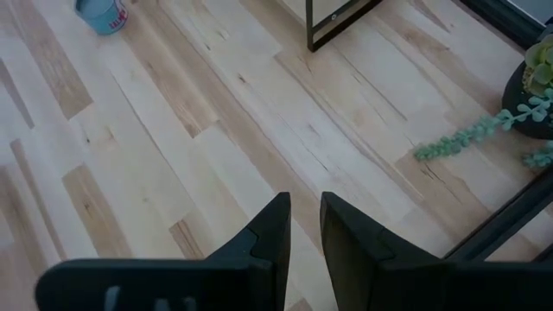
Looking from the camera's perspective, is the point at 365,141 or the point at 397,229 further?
the point at 365,141

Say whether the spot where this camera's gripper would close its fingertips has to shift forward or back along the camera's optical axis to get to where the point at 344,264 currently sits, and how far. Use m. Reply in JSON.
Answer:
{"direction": "back", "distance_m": 0.033}

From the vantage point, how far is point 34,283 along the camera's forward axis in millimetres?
346

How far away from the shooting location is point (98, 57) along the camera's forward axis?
431 millimetres

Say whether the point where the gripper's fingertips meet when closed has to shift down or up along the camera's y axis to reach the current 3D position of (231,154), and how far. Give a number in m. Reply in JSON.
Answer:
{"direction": "up", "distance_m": 0.024}

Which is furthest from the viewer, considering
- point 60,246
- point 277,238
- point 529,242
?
point 60,246

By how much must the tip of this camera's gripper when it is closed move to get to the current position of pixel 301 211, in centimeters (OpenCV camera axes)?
(1.4, 4.4, 22.3)

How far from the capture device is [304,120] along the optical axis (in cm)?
36.2

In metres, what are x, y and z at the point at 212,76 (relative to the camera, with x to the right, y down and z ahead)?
(-0.097, -0.117, 0.396)

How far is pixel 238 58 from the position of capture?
0.40 m

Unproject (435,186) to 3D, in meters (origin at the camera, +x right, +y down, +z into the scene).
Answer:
(0.180, 0.032, 0.321)

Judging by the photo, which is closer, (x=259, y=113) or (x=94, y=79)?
(x=259, y=113)

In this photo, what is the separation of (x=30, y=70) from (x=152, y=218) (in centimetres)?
33.3

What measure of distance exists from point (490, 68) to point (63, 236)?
1.935 ft

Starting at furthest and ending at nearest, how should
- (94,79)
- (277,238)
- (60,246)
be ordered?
(94,79), (60,246), (277,238)

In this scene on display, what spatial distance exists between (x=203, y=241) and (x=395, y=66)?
13.08 inches

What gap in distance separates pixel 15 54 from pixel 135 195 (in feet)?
1.12

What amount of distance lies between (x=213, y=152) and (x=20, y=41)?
1.320 ft

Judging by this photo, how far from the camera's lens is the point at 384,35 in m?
0.38

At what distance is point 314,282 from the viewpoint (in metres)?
0.31

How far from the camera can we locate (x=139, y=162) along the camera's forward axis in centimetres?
37.4

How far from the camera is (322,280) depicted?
1.012 feet

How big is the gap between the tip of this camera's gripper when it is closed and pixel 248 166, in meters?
0.25

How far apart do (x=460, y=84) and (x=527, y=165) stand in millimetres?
121

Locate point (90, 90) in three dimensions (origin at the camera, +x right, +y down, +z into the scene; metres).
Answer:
(-0.286, -0.103, 0.416)

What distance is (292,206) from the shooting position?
33.4cm

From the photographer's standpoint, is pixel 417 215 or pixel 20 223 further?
pixel 20 223
